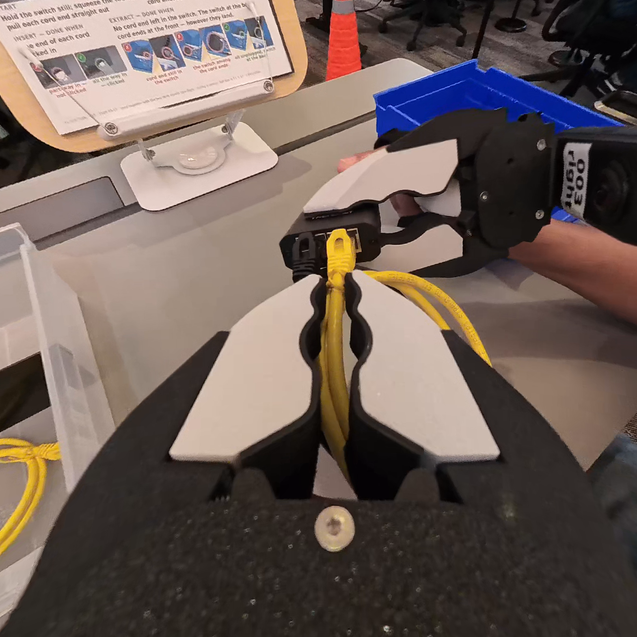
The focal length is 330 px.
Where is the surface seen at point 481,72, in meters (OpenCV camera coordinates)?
(0.262, -0.394, 0.480)

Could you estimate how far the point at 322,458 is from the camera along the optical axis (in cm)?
30.4

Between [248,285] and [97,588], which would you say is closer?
[97,588]

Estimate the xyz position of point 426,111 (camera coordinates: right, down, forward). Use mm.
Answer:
(180, -340, 503)

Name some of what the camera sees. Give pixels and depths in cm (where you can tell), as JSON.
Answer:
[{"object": "blue bin", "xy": [477, 93], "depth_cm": 49.9}, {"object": "black switch", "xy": [359, 221], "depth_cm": 16.8}, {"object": "yellow ethernet cord", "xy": [333, 354]}, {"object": "stand", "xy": [118, 17], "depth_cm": 34.3}, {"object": "black cord", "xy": [303, 253]}, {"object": "clear plastic bin", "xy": [13, 375]}]

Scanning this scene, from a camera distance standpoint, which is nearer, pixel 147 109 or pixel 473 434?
pixel 473 434

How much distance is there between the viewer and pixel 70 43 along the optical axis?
13.29 inches

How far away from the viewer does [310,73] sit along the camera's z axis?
213.2 cm

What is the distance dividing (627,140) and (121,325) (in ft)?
1.472

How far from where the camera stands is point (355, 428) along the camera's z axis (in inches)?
2.94

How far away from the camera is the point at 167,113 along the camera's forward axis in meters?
0.376

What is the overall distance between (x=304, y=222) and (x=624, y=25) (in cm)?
216.4

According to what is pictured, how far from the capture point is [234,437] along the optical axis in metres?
0.069

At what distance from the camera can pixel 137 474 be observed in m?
0.064

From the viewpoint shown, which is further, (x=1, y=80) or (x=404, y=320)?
(x=1, y=80)

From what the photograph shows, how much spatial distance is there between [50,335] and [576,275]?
463mm

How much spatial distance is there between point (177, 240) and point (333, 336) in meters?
0.400

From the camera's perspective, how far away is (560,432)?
0.977ft
